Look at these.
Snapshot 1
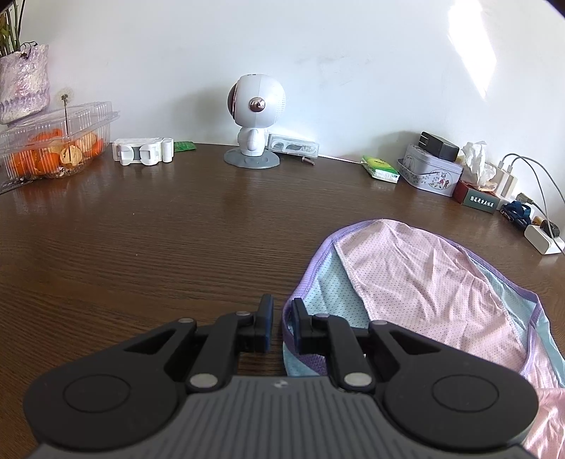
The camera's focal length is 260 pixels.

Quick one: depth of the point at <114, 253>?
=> 19.2 centimetres
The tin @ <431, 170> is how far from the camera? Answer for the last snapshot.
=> 39.8 centimetres
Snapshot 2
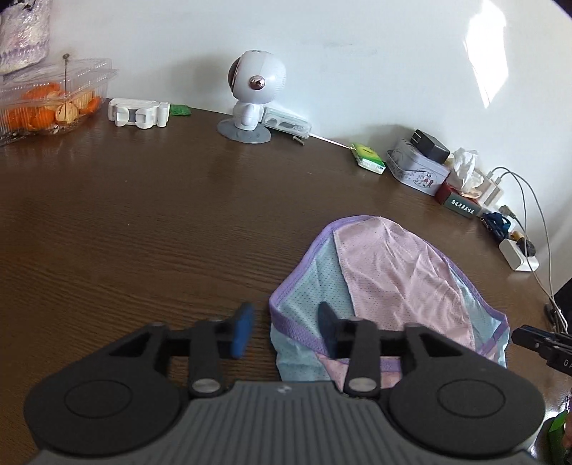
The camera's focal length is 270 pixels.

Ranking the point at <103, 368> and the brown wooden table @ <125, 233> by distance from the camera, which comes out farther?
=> the brown wooden table @ <125, 233>
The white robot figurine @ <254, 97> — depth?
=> 32.6 centimetres
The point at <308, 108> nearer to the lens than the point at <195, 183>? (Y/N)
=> N
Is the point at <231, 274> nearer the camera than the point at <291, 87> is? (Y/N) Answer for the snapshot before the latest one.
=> Y
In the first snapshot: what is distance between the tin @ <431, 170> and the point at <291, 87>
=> 28.0 centimetres
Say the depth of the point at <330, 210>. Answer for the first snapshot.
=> 30.1 centimetres
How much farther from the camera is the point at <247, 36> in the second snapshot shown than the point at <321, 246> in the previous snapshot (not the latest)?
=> 10.6 centimetres
